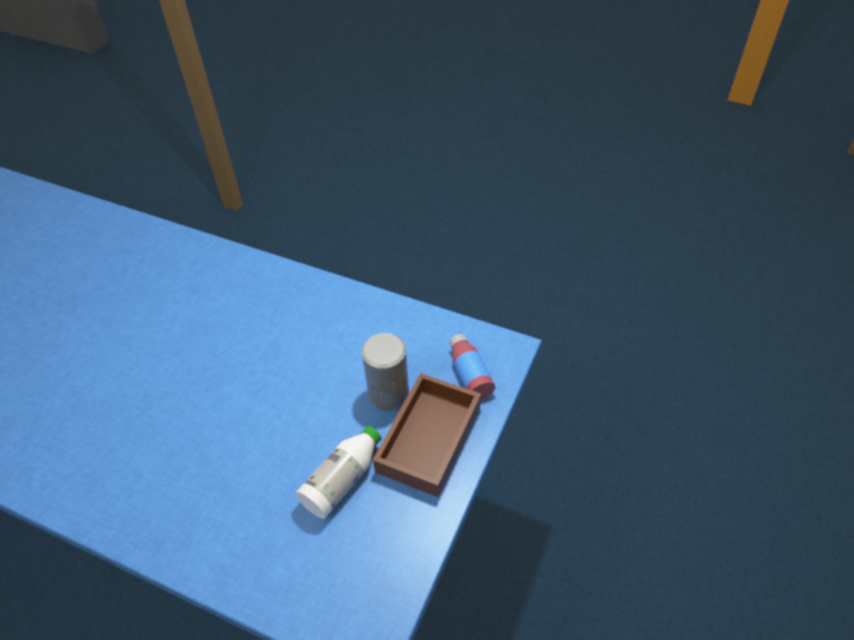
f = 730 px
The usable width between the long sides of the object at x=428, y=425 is 9 cm.
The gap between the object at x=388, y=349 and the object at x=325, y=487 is 5 cm.
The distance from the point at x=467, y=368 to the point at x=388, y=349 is 15 cm.
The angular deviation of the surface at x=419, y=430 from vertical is 90 deg.
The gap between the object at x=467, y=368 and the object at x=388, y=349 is 8 cm.
